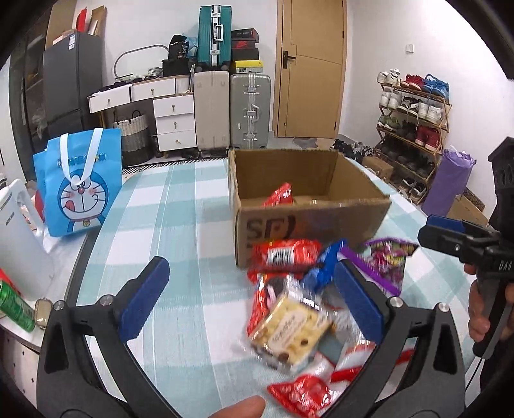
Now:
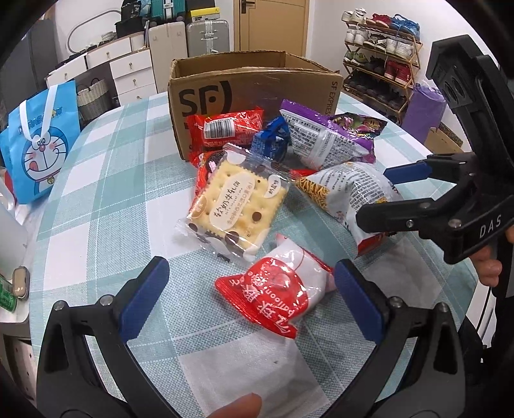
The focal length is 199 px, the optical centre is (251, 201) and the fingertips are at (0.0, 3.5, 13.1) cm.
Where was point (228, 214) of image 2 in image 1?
[283, 340]
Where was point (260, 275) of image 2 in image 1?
[302, 386]
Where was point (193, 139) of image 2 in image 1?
[253, 257]
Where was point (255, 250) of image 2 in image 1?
[299, 364]
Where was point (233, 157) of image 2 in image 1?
[293, 295]
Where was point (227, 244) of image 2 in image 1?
[278, 360]
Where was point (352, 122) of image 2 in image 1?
[391, 247]
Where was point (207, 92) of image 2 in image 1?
[274, 223]
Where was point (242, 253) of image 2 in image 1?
[289, 367]
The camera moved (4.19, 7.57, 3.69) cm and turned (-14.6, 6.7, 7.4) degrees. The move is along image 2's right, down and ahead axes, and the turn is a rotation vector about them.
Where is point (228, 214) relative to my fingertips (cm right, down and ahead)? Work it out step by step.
Same point in image 1: (283, 340)
Lens distortion: too large to triangulate
Depth by eye: about 14.5 cm
Right of the camera = (x - centre x) * depth / focal length = (228 - 251) * 14.5 / 199 = -1.7 cm
Down from the camera = (y - centre y) * depth / focal length = (214 - 201) * 14.5 / 199 = 0.9 cm
Offset = (right, down, depth) - fingertips = (-1.7, 0.9, 14.5) - (0.0, 3.5, 13.1) = (-1.7, -2.6, 1.4) cm
Would closing now pinch that exact spot? no
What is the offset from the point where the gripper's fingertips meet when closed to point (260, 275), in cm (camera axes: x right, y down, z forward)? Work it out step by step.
Same point in image 1: (302, 386)
Lens distortion: too large to triangulate
Depth by eye: about 11.4 cm
Right of the camera: about 0.5 cm
Down from the camera: about 4.5 cm
Offset = (right, down, depth) - fingertips = (0.5, 4.5, 11.4) - (0.0, 3.5, 13.1) = (0.5, 1.0, -1.7) cm
Would closing now pinch that exact spot? yes
